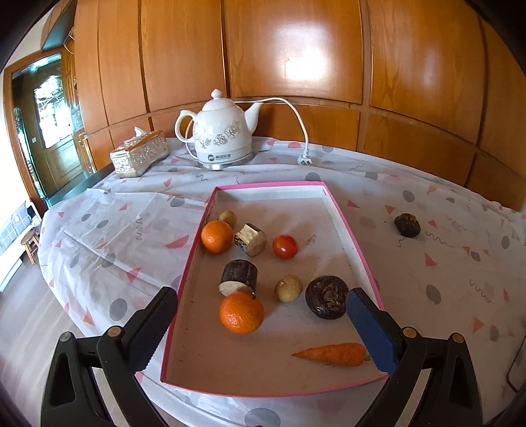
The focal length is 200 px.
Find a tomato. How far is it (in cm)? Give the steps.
Pixel: (285, 246)
Endpoints: (275, 237), (294, 256)
Apparent size = sqrt((294 - 275)^2 + (256 - 237)^2) = 27 px
Actual size: about 3.1 cm
Depth = focal length * actual size / apparent size = 200 * 3.1 / 27 = 23.0 cm
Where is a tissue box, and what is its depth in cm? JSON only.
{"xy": [138, 158], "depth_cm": 48.6}
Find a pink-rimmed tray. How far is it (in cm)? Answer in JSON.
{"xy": [194, 263], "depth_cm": 22.0}
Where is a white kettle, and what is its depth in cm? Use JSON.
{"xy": [224, 138], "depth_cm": 42.3}
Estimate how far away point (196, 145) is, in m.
0.453
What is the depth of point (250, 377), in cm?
13.6
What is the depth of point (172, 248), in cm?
26.6
